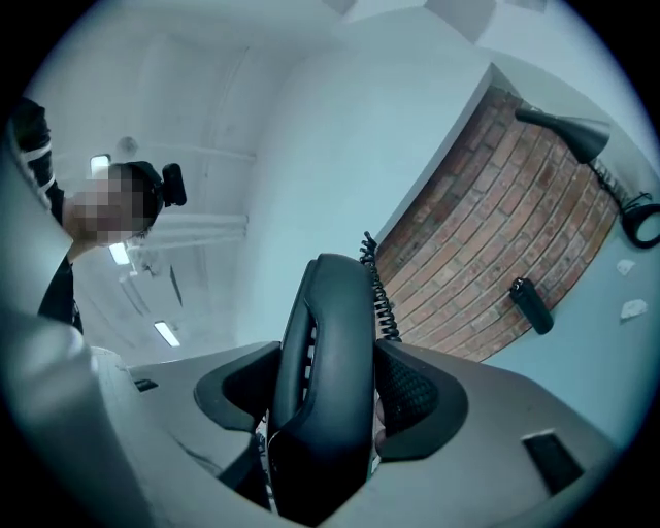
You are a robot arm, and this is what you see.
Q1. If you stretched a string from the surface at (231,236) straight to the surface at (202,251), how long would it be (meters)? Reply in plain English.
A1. The vector from the surface at (231,236) to the surface at (202,251) has a length of 0.69 m.

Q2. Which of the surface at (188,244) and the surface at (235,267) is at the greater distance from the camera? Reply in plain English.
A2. Of the surface at (188,244) and the surface at (235,267), the more remote from the camera is the surface at (235,267).

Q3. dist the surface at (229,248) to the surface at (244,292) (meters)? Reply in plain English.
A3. Measured in 3D, the distance from the surface at (229,248) to the surface at (244,292) is 0.73 m.

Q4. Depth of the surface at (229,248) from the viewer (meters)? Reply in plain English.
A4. From the viewpoint of this photo, the surface at (229,248) is 2.12 m away.

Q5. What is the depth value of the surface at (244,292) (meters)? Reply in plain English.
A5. The surface at (244,292) has a depth from the camera of 2.00 m.

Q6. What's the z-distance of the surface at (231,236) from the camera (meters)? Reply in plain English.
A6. Seen from the camera, the surface at (231,236) lies at a depth of 1.69 m.

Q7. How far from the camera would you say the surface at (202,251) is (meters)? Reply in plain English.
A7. The camera is separated from the surface at (202,251) by 1.88 m.

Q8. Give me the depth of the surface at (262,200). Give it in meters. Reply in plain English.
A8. Looking through the camera, the surface at (262,200) is about 1.31 m away.

